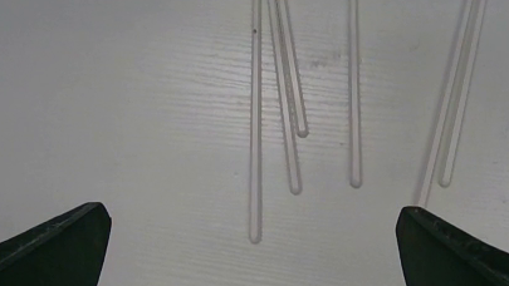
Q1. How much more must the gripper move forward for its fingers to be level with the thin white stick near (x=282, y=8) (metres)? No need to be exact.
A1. Roughly 0.22 m.

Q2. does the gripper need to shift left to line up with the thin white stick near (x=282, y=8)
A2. No

